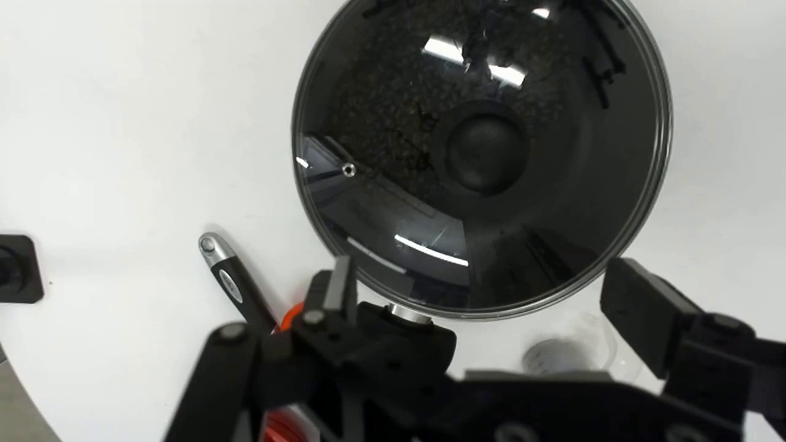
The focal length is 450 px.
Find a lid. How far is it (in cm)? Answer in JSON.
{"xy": [481, 126], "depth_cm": 39.2}
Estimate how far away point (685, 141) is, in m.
0.401
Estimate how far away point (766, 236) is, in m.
0.416
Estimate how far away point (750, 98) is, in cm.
38.8
